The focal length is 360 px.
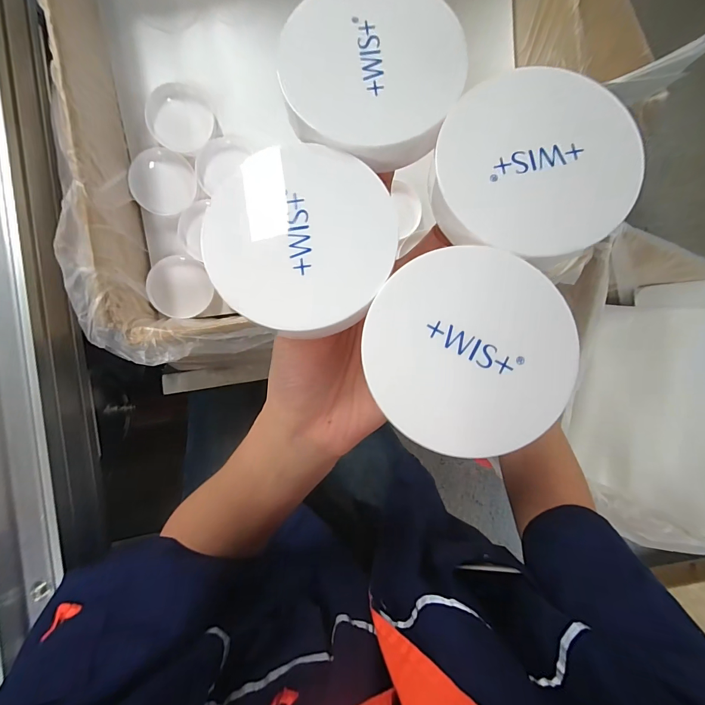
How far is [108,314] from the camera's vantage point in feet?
1.173

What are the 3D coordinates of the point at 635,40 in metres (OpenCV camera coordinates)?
(0.770, -0.850, 0.976)

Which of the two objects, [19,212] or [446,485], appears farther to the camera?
[446,485]

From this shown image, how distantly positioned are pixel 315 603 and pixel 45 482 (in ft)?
0.958

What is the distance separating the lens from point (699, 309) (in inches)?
29.37

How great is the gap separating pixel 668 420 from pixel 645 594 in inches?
27.75

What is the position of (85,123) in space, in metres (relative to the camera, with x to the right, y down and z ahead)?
(-0.262, -0.225, 0.353)

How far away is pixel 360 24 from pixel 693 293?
3.098 feet

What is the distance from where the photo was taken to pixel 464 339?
13.1 cm

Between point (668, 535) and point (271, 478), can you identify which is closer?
point (271, 478)

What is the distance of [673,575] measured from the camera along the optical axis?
3.751 feet

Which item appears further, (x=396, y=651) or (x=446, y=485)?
(x=446, y=485)

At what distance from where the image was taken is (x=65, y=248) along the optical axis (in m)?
0.351

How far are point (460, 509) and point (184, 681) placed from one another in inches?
42.12

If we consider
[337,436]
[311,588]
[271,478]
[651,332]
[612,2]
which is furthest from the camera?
[612,2]

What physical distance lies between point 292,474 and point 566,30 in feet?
1.797

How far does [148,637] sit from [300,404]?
0.145 metres

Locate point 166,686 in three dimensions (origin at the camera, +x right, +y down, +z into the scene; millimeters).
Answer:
(-90, 162, 174)

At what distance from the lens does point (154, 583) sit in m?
0.218

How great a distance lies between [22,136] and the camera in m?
0.400

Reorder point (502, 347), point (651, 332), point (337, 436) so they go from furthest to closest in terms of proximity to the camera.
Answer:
point (651, 332)
point (337, 436)
point (502, 347)

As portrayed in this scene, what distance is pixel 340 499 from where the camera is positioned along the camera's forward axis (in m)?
0.502

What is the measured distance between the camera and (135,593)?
20.8 cm
